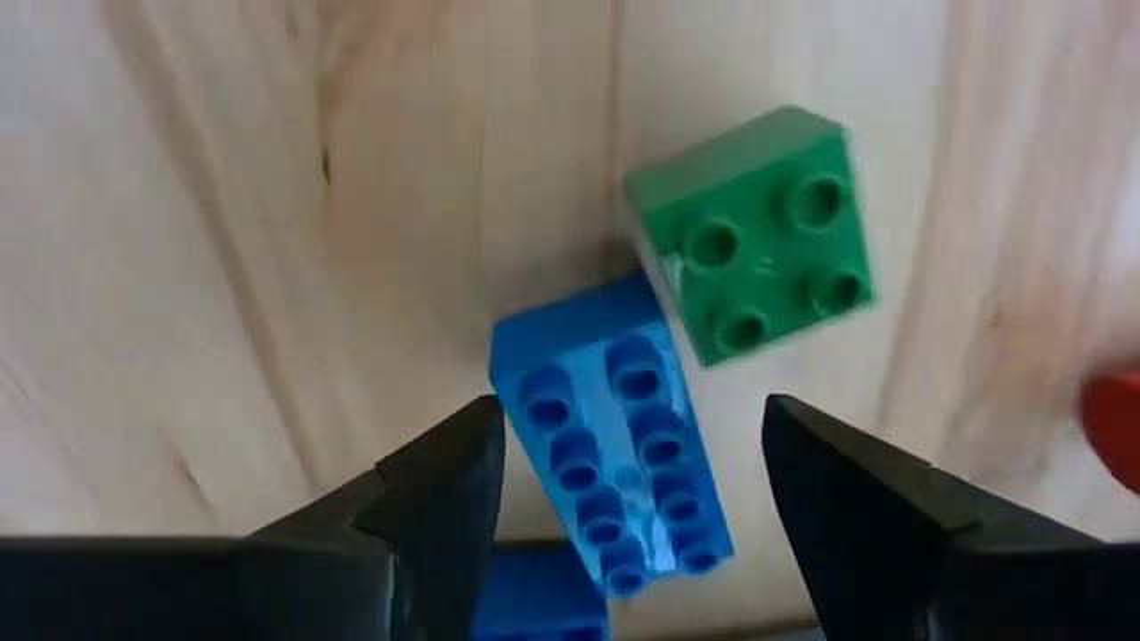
### In the image, going from the green block located at (757, 232) to the blue block located at (613, 453), is the direction up or down?
down

### is a 5cm opening between the fingers wide enough for the green block located at (757, 232)?
yes

### Must the green block located at (757, 232) go left or right to be in the horizontal centre of the picture?
left

